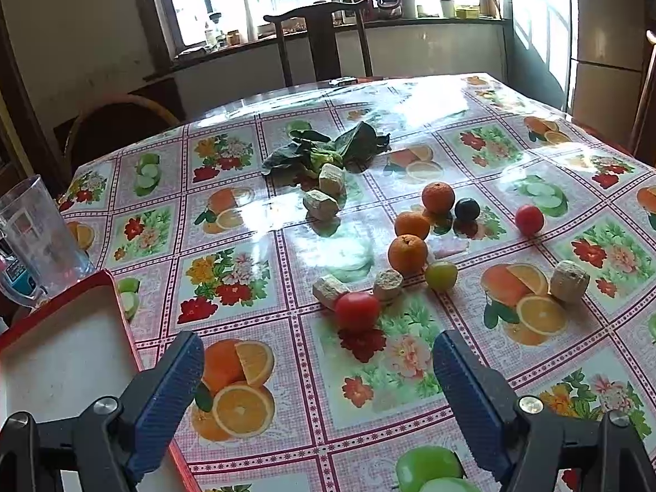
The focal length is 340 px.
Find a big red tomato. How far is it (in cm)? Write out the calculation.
Pixel: (357, 310)
Edge pixels: (334, 314), (380, 308)
Span in the image = sqrt((380 - 334)**2 + (314 - 308)**2) = 46 px
Actual span ~ 3.6 cm
Depth = focal length * actual span / span in the image = 340 * 3.6 / 46 = 26.6 cm
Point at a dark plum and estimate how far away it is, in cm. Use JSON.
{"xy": [467, 210], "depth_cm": 33.2}
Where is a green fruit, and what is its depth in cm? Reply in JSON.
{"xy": [441, 274], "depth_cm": 27.0}
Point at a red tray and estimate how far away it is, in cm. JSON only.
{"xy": [56, 379], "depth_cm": 25.3}
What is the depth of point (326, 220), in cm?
38.1
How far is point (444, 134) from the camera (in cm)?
46.7
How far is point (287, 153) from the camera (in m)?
0.481
